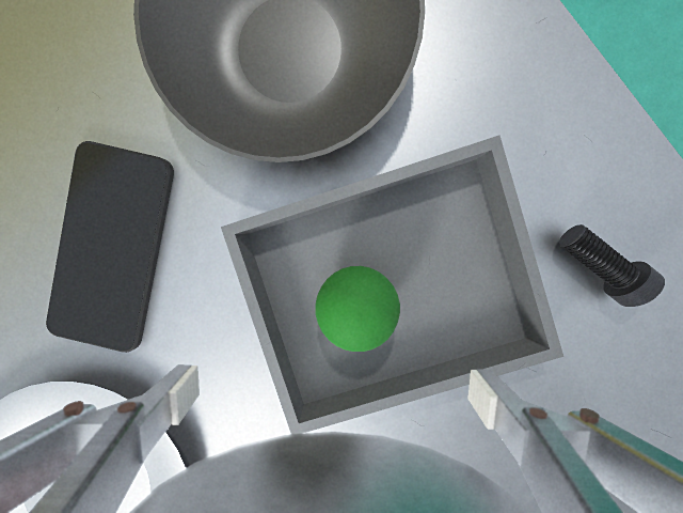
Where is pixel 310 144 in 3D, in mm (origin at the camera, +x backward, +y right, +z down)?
(-218, -21, -75)

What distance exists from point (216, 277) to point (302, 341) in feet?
0.274

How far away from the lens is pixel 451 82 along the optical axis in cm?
23.9

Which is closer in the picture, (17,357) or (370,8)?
(370,8)

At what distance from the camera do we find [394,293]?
207 millimetres

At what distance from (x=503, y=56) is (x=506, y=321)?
0.639ft

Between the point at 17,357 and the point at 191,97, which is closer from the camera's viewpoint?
the point at 191,97

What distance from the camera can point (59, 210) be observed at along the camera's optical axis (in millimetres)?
253

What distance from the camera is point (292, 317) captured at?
250 millimetres

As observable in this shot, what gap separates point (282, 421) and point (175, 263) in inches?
5.92

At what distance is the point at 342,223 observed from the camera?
24.4 centimetres

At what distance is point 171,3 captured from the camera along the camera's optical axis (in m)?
0.215

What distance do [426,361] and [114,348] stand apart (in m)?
0.240

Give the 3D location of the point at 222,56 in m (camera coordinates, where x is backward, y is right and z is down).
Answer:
(-0.237, -0.087, -0.146)

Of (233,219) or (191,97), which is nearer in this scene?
(191,97)

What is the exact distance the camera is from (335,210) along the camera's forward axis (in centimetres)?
24.4

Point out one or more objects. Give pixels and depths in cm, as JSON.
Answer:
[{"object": "bowl", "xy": [279, 68], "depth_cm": 23.8}, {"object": "bolt", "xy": [614, 268], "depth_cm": 22.0}, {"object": "tray", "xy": [433, 268], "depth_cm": 24.4}, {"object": "phone", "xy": [109, 246], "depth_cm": 24.5}, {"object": "ball", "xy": [358, 308], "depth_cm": 19.1}]

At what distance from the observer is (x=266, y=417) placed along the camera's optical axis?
259mm
